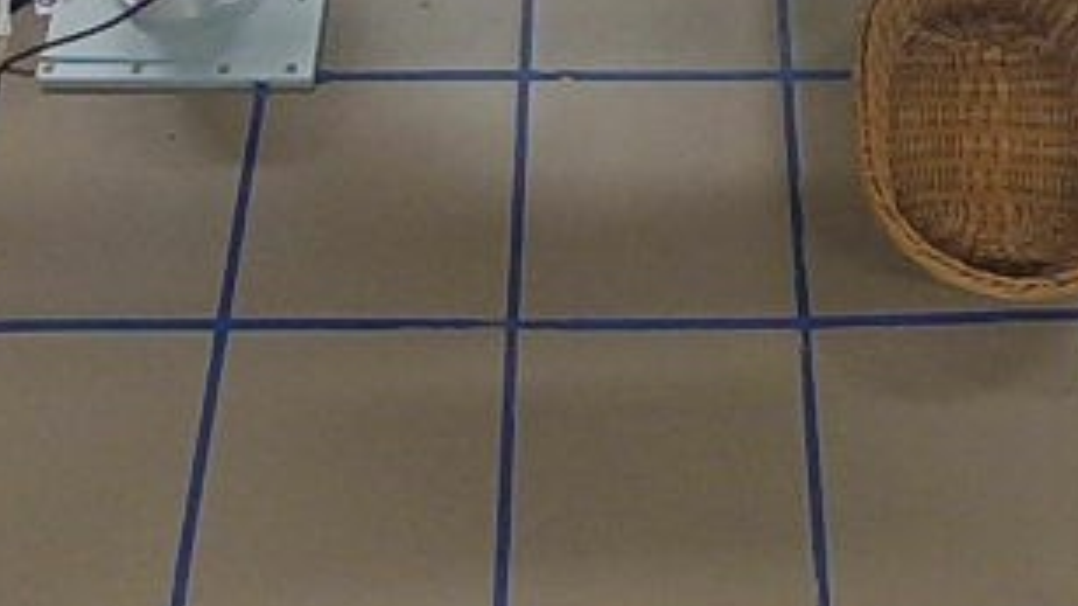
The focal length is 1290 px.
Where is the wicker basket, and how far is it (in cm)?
(1006, 113), 114.0 cm
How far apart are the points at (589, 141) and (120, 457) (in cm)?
45.8
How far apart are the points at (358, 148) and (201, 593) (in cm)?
38.7
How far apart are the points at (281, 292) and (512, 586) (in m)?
0.314
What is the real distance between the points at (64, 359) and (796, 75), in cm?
66.7
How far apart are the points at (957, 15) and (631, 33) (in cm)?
30.1
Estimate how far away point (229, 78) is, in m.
1.177
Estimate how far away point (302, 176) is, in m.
1.136
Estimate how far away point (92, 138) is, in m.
1.151
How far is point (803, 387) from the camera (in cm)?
103.4
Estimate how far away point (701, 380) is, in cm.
103.7
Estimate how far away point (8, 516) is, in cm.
99.0
